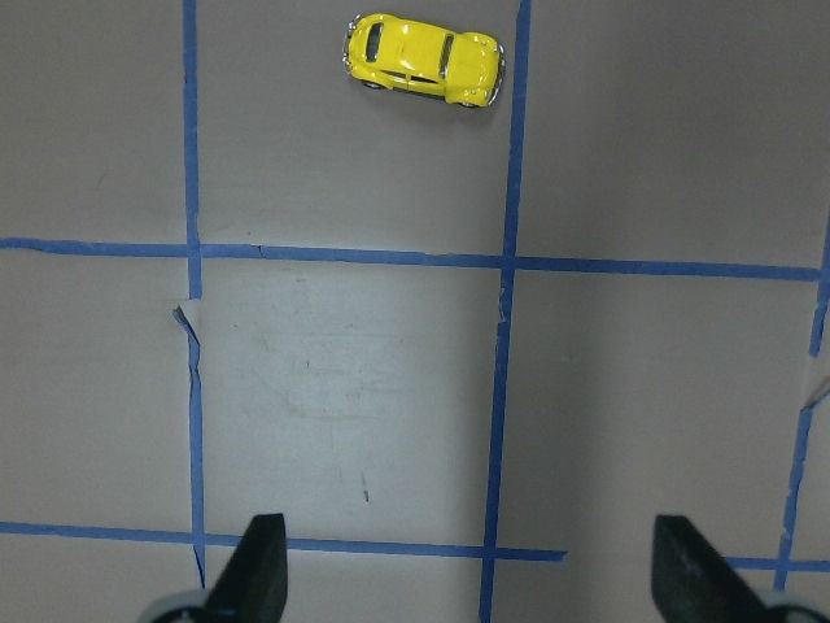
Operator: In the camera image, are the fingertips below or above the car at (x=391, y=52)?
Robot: below
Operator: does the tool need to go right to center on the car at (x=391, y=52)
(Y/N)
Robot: N
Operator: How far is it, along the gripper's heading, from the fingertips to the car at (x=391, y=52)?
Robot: about 0.276 m
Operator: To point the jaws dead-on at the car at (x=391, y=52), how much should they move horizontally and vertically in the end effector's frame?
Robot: left by 0.033 m / up by 0.206 m
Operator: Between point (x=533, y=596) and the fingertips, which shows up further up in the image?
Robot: the fingertips
